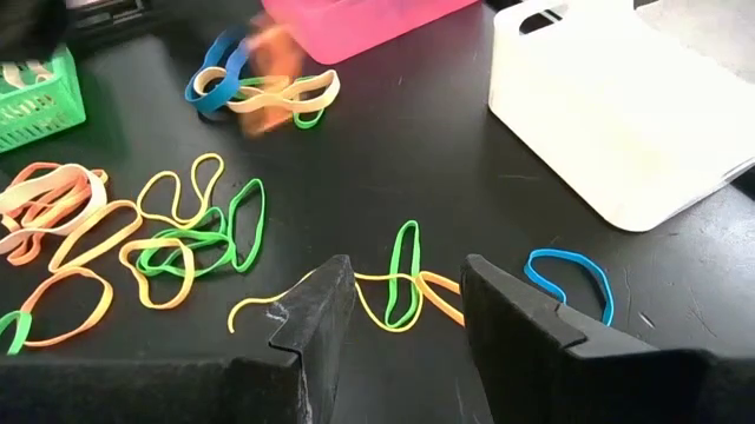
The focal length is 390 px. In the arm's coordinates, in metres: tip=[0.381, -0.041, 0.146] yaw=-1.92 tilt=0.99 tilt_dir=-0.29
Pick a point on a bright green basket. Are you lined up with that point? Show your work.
Bright green basket: pixel (40, 106)
Spot straight below the gripper: (416, 386)
Error right in the picture ≈ -0.329 m
Error up in the picture ≈ 0.230 m
Picture right, in the arm's axes = (cos(yaw), sin(yaw)) = (cos(-1.92), sin(-1.92)) = (-0.342, -0.940)
Picture up, in the arm's axes = (-sin(yaw), cos(yaw)) = (0.940, -0.342)
Move = error right × picture right + error up × picture up = -0.329 × (-0.342, -0.940) + 0.230 × (0.940, -0.342) = (0.329, 0.231) m
New position = tip + move = (0.381, -0.041) + (0.329, 0.231) = (0.710, 0.190) m
Distance to move = √(0.329² + 0.231²) = 0.402 m
Lined up (within 0.02 m)? 0.402 ≥ 0.02, so no
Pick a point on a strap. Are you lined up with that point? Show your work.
Strap: pixel (72, 271)
Spot straight below the gripper: (416, 386)
Error right in the picture ≈ -0.252 m
Error up in the picture ≈ 0.079 m
Picture right, in the arm's axes = (cos(yaw), sin(yaw)) = (cos(-1.92), sin(-1.92)) = (-0.342, -0.940)
Picture up, in the arm's axes = (-sin(yaw), cos(yaw)) = (0.940, -0.342)
Move = error right × picture right + error up × picture up = -0.252 × (-0.342, -0.940) + 0.079 × (0.940, -0.342) = (0.160, 0.210) m
New position = tip + move = (0.381, -0.041) + (0.160, 0.210) = (0.541, 0.169) m
Distance to move = √(0.160² + 0.210²) = 0.264 m
Lined up (within 0.02 m)? 0.264 ≥ 0.02, so no
